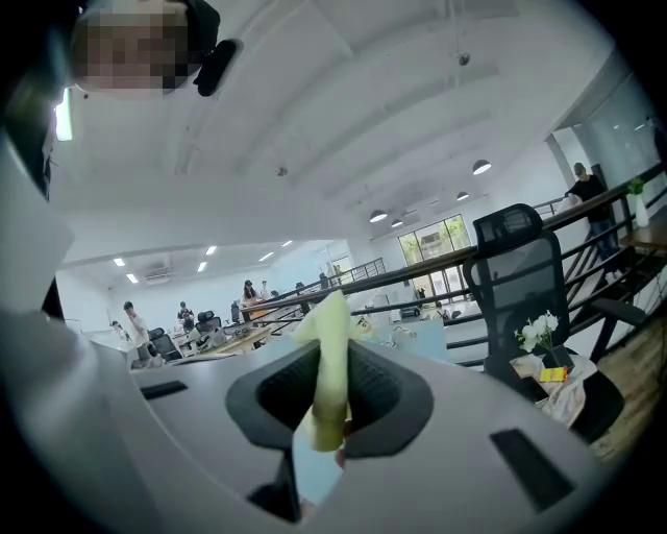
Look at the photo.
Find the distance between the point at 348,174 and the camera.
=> The point at 348,174 has a depth from the camera of 13.5 feet.
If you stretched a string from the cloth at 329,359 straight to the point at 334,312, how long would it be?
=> From the cloth at 329,359 to the point at 334,312 it is 0.1 feet.
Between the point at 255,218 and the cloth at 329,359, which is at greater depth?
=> When the point at 255,218 and the cloth at 329,359 are compared by camera distance, the farther is the point at 255,218.
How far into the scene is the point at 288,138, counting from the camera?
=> The estimated depth of the point at 288,138 from the camera is 8.0 feet.
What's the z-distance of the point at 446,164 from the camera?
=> From where the picture was taken, the point at 446,164 is about 13.3 feet away.
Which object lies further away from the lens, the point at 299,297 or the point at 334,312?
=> Comparing how far the point at 299,297 and the point at 334,312 are from the camera, the farther is the point at 299,297.
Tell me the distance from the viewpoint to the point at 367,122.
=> In camera coordinates, the point at 367,122 has a depth of 8.4 feet.
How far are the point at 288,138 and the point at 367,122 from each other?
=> The real-world distance between the point at 288,138 and the point at 367,122 is approximately 5.4 feet.
